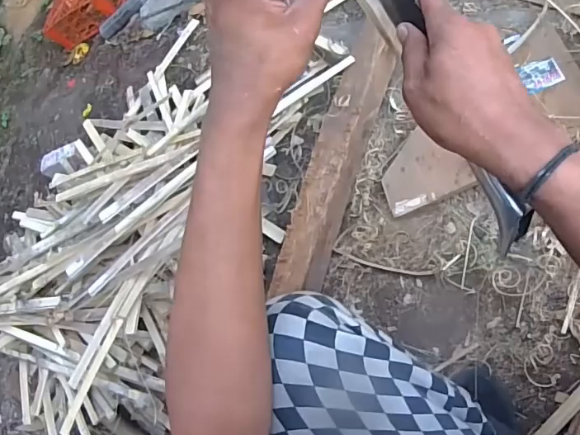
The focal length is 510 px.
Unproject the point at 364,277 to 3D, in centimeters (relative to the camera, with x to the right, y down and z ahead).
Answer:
(11.4, 9.3, 78.0)

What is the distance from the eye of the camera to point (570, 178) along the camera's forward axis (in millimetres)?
253

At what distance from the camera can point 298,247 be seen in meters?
0.805

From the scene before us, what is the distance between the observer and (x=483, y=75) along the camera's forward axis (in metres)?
0.277

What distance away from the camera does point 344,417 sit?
369 mm

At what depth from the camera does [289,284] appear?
2.612 ft

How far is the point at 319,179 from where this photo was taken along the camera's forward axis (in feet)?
2.664

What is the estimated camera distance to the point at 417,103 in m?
0.306

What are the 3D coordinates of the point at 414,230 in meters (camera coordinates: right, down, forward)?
(0.189, 0.020, 0.758)

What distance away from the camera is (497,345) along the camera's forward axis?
65.1cm

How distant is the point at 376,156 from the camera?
81.7cm

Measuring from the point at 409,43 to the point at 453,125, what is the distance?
0.265 ft

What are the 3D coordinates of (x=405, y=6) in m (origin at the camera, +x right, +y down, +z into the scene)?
(0.076, -0.152, 0.336)

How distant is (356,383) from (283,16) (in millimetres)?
268
